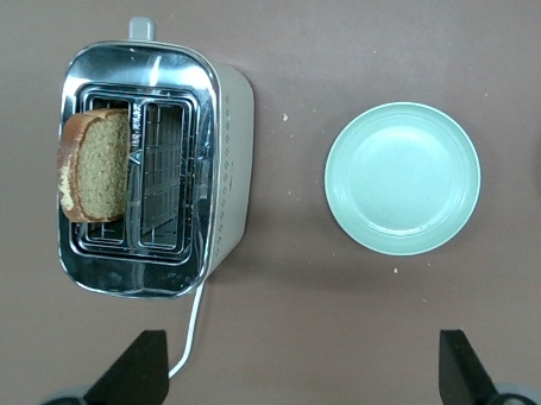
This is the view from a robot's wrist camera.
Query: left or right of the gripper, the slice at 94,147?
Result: Looks like left.
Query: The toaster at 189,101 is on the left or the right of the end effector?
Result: Left, that's it.
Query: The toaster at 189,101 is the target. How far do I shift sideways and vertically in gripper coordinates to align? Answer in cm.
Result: Shift 12.5 cm to the left and 9.8 cm up.
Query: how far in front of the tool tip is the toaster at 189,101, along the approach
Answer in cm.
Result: About 27.2 cm along the axis.
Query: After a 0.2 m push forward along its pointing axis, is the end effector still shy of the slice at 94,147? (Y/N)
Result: Y
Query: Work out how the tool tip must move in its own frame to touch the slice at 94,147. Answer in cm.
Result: Measured from the fingertips in the gripper frame, the slice at 94,147 lies 20.5 cm to the left, 5.6 cm up and 25.1 cm forward.
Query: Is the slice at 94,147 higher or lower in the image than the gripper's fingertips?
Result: The slice at 94,147 is higher in the image.
